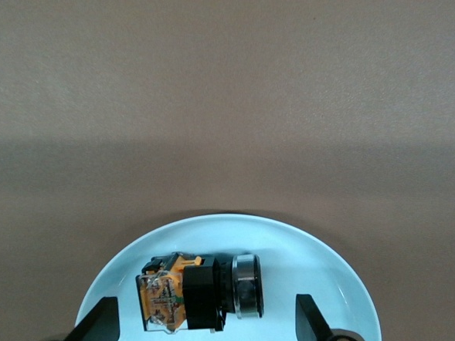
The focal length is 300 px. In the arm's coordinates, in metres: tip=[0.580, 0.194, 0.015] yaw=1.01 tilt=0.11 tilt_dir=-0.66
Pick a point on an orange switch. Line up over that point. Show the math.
Orange switch: pixel (198, 292)
Spot straight below the gripper: (209, 301)
Error right in the image ≈ -0.005 m
Error up in the image ≈ 0.010 m
Image right, in the arm's axes = (cos(yaw), sin(yaw)) = (cos(1.01), sin(1.01)) = (0.532, 0.847)
Image up, in the arm's axes = (-sin(yaw), cos(yaw)) = (-0.847, 0.532)
Move = error right · image right + error up · image up = -0.005 · (0.532, 0.847) + 0.010 · (-0.847, 0.532) = (-0.011, 0.001) m
Target = tip + move = (0.580, 0.194) + (-0.011, 0.001) = (0.569, 0.195) m
Length of the move = √((-0.011)² + 0.001²) = 0.011 m
Lined up before the move (within 0.02 m)? 0.011 < 0.02, so yes
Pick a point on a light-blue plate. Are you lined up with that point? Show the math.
Light-blue plate: pixel (310, 258)
Spot straight below the gripper: (209, 301)
Error right in the image ≈ 0.060 m
Error up in the image ≈ 0.015 m
Image right, in the arm's axes = (cos(yaw), sin(yaw)) = (cos(1.01), sin(1.01)) = (0.532, 0.847)
Image up, in the arm's axes = (-sin(yaw), cos(yaw)) = (-0.847, 0.532)
Move = error right · image right + error up · image up = 0.060 · (0.532, 0.847) + 0.015 · (-0.847, 0.532) = (0.019, 0.059) m
Target = tip + move = (0.580, 0.194) + (0.019, 0.059) = (0.599, 0.253) m
Length of the move = √(0.019² + 0.059²) = 0.062 m
Lined up (within 0.02 m)? 0.062 ≥ 0.02, so no
